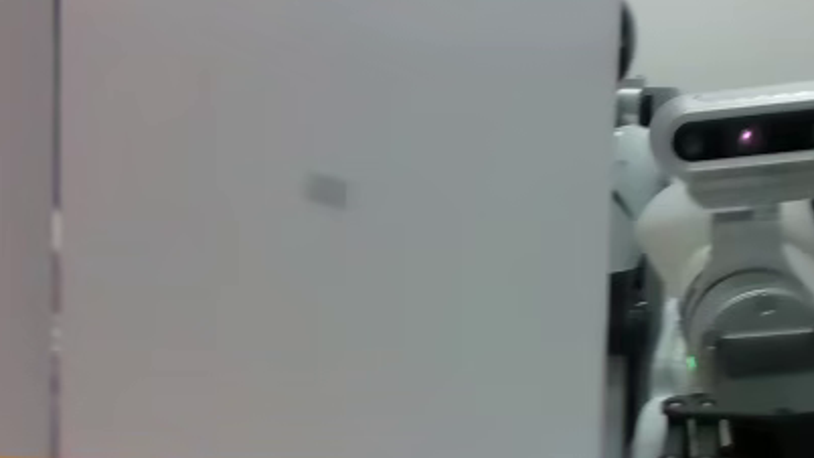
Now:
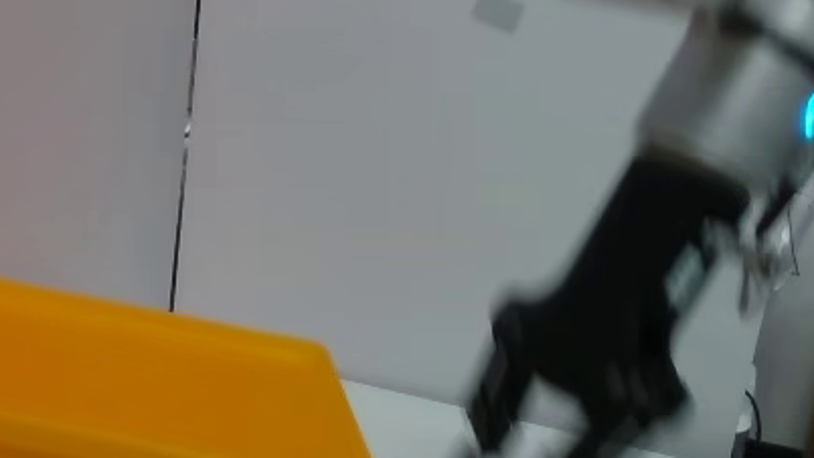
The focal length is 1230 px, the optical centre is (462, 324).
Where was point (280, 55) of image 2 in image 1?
[136, 254]
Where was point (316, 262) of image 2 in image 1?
[189, 439]
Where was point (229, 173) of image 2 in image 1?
[99, 367]
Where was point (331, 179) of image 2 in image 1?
[194, 359]
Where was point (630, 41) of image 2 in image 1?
[446, 202]
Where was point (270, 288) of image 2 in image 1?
out of view
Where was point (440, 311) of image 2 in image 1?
out of view
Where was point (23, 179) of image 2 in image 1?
out of view
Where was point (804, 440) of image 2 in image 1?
out of view
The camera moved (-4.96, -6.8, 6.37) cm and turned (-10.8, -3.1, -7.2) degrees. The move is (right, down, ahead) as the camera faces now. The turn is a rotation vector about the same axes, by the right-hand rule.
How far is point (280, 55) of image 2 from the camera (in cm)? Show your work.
Same point in image 1: (136, 254)
Lens distortion: small
Without the rotation = (136, 254) rotated by (10.8, 3.1, 7.2) degrees = (223, -19)
Disparity in y = -19 − 55 = -74 px
Pixels from centre = -19 − 324 = -343 px
Depth = (focal length × move down − pixels from centre × move ahead) ÷ disparity = (1230 × (-6.8) − (-343) × 6.37) ÷ (-74) = (-8364 − (-2184.91)) ÷ (-74) = -6179.09 ÷ (-74) = 83.5 cm
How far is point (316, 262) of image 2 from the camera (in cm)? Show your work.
Same point in image 1: (189, 439)
Lens distortion: small
Without the rotation = (189, 439) rotated by (10.8, 3.1, 7.2) degrees = (260, 176)
Disparity in y = 176 − 262 = -86 px
Pixels from centre = 176 − 324 = -148 px
Depth = (focal length × move down − pixels from centre × move ahead) ÷ disparity = (1230 × (-6.8) − (-148) × 6.37) ÷ (-86) = (-8364 − (-942.76)) ÷ (-86) = -7421.24 ÷ (-86) = 86.3 cm
